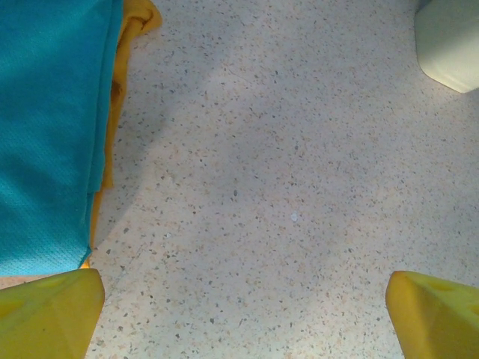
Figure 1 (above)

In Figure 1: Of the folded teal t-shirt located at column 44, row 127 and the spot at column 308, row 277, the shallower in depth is the folded teal t-shirt located at column 44, row 127.
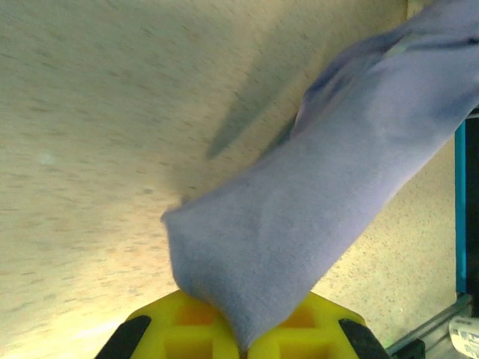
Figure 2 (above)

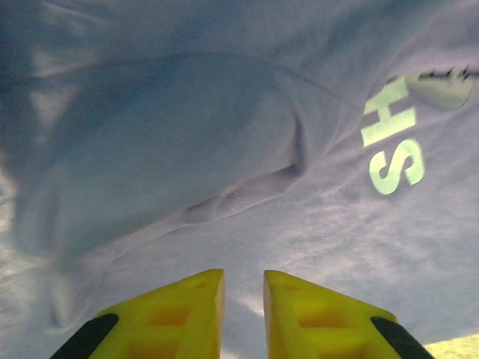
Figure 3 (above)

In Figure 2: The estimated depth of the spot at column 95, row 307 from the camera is 21.3 centimetres.
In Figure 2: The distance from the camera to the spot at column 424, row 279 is 48.5 centimetres.
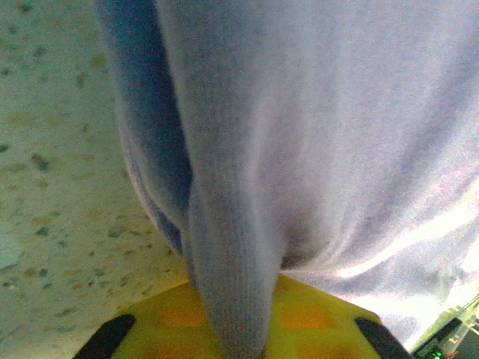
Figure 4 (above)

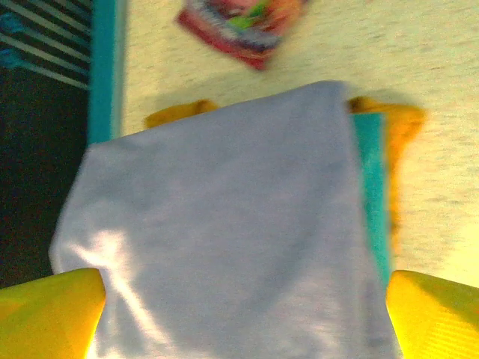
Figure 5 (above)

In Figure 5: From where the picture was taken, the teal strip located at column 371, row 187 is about 17.7 centimetres away.
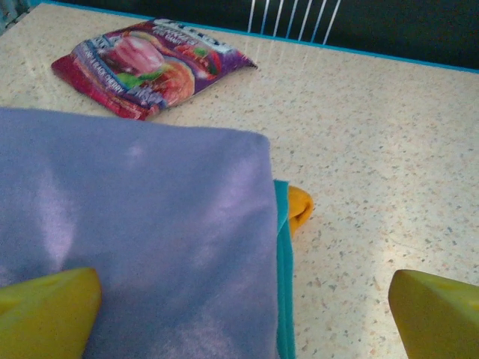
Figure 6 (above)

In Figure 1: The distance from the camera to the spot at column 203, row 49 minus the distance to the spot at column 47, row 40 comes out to 12.2 centimetres.
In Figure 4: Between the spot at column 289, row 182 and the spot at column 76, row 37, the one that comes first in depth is the spot at column 76, row 37.
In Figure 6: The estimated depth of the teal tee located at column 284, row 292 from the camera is 12.2 centimetres.
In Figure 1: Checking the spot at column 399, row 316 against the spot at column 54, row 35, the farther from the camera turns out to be the spot at column 54, row 35.
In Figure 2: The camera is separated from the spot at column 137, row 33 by 22.7 centimetres.
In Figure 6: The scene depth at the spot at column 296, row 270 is 18.9 centimetres.
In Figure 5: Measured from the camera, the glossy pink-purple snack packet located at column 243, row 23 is 25.8 centimetres away.
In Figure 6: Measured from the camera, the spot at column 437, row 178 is 26.1 centimetres away.
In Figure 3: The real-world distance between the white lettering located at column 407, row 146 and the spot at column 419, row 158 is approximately 1.2 centimetres.
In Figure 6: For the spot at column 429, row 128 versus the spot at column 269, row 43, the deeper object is the spot at column 269, row 43.
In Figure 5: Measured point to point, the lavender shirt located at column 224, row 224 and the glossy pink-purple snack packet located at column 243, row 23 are 18.2 centimetres apart.
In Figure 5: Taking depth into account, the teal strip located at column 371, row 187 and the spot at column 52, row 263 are 35.5 centimetres apart.
